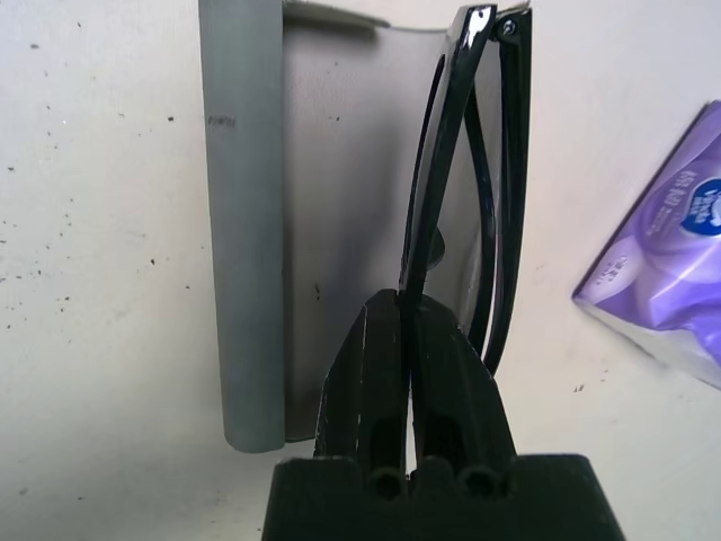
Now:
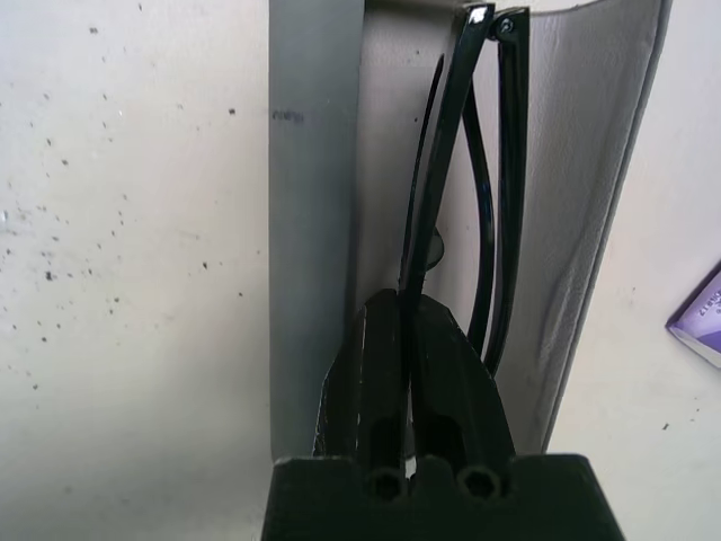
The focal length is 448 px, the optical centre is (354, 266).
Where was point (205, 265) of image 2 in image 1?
[153, 261]
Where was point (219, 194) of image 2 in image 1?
[162, 195]
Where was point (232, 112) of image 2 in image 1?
[171, 119]
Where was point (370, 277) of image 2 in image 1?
[307, 266]
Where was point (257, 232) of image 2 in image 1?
[200, 229]
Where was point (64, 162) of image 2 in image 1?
[10, 169]
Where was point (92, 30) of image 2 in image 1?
[33, 46]
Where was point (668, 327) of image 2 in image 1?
[573, 298]
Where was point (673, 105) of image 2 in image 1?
[557, 106]
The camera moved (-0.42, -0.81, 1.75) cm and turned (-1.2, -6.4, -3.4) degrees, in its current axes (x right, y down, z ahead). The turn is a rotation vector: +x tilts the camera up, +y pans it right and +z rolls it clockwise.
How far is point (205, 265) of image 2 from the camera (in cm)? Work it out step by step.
Same point in image 1: (153, 261)
Lens distortion: small
Corrected for the turn = (153, 261) rotated by (1.2, 6.4, 3.4) degrees = (211, 242)
Disparity in y = 242 - 265 = -23 px
Pixels from centre = 242 - 266 = -24 px
Depth = (focal length * move down - pixels from centre * move ahead) / disparity = (448 * (-0.81) - (-24) * 1.75) / (-23) = (-362.88 - (-42)) / (-23) = -320.88 / (-23) = 14.0 cm
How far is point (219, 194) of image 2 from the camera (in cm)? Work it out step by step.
Same point in image 1: (162, 195)
Lens distortion: small
Corrected for the turn = (162, 195) rotated by (1.2, 6.4, 3.4) degrees = (223, 179)
Disparity in y = 179 - 194 = -15 px
Pixels from centre = 179 - 266 = -87 px
Depth = (focal length * move down - pixels from centre * move ahead) / disparity = (448 * (-0.81) - (-87) * 1.75) / (-15) = (-362.88 - (-152.25)) / (-15) = -210.63 / (-15) = 14.0 cm
